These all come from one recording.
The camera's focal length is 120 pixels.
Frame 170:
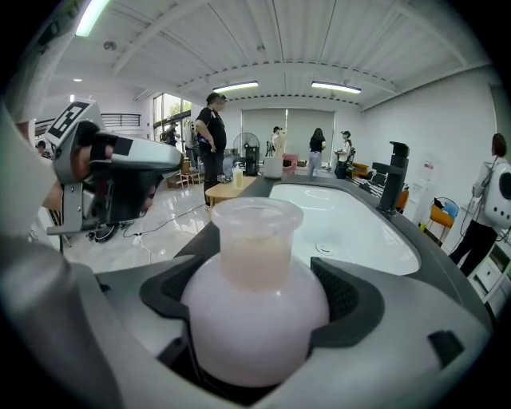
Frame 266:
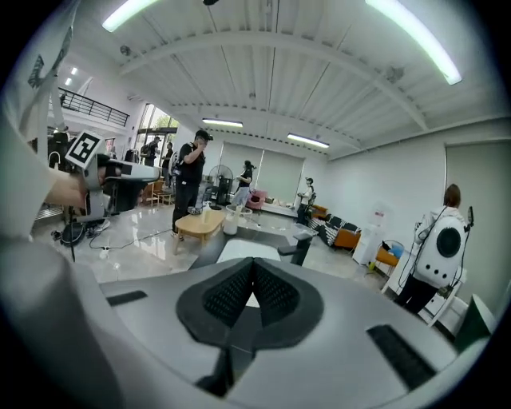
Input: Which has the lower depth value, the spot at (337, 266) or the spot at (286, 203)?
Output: The spot at (337, 266), it seems.
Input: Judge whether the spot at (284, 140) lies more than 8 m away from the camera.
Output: no
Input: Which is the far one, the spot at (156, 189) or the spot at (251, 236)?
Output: My answer is the spot at (156, 189).
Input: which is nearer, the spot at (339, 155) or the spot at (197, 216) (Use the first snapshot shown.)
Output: the spot at (197, 216)
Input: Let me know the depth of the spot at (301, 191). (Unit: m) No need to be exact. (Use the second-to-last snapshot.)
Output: Looks like 0.4 m.
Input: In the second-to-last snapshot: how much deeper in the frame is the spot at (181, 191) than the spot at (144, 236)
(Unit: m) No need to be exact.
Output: Depth difference is 1.6 m.
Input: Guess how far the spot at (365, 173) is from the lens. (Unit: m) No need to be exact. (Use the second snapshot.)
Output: I'd say 2.5 m.
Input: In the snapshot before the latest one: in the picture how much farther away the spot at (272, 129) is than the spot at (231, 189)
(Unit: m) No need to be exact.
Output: The spot at (272, 129) sits 2.7 m further back.
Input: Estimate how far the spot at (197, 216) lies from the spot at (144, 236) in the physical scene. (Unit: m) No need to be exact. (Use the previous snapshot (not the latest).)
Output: ~0.8 m
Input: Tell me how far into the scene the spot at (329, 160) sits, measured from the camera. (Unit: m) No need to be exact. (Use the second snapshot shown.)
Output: The depth is 4.2 m.
